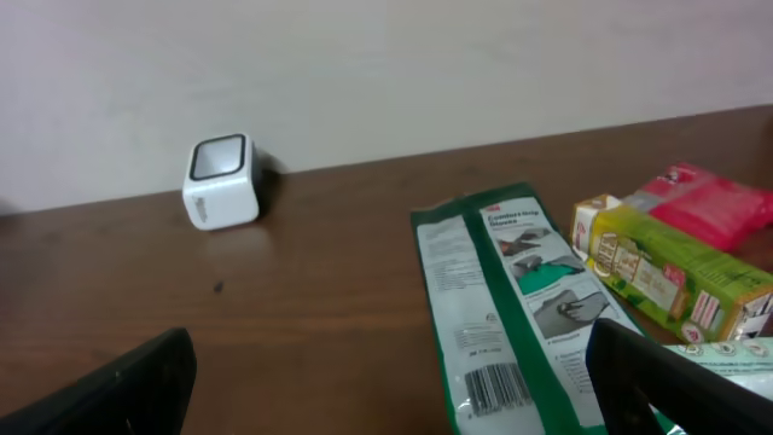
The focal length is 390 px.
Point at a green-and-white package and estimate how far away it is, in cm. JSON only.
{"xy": [519, 300], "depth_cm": 30.7}
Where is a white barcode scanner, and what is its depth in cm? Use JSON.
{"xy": [221, 183], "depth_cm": 47.7}
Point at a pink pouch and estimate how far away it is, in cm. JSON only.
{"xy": [704, 204], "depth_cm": 33.7}
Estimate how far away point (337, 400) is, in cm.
27.4
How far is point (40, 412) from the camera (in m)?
0.061
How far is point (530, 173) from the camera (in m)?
0.511
